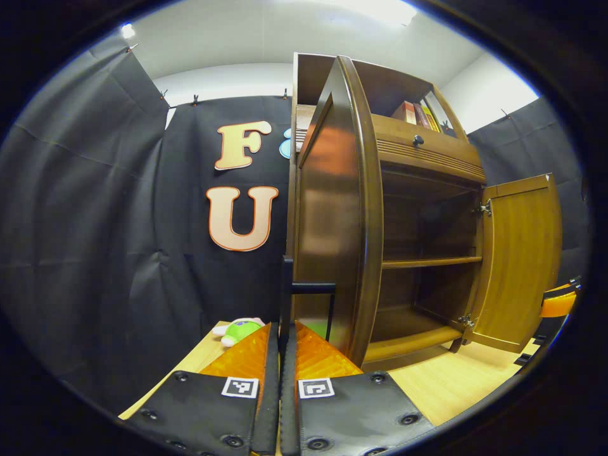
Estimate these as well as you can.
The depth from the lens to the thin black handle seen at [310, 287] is 0.12 m.
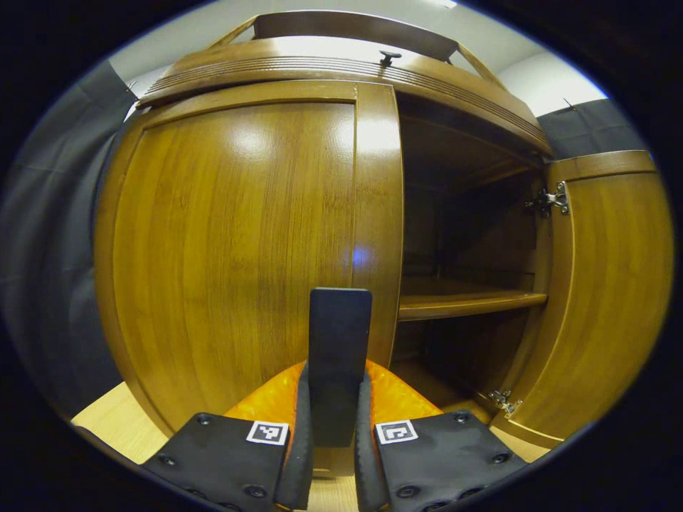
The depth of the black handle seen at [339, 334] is 0.12 m.
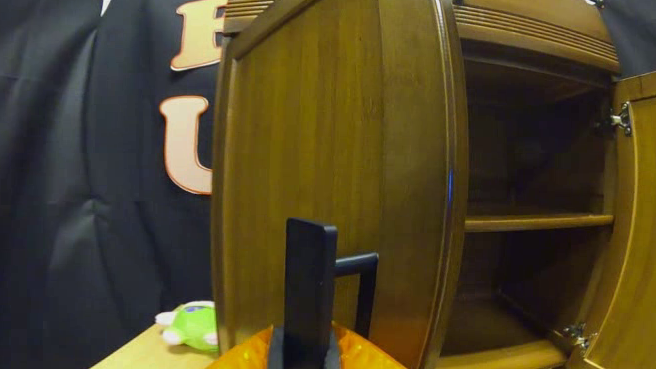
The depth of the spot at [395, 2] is 0.14 m.
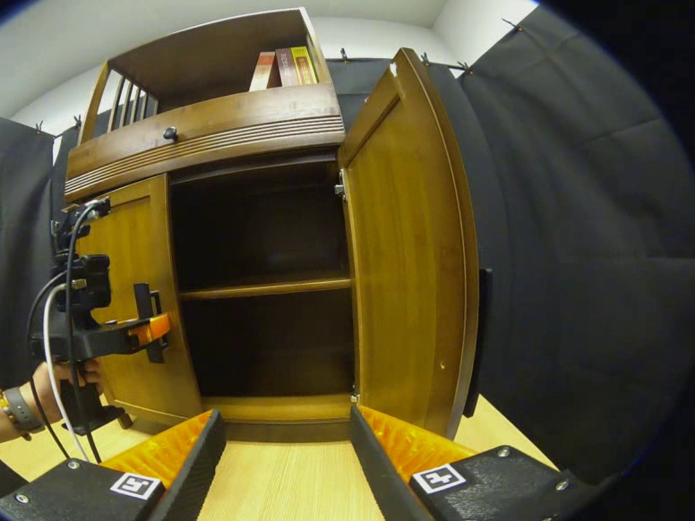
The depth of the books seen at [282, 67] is 0.58 m.
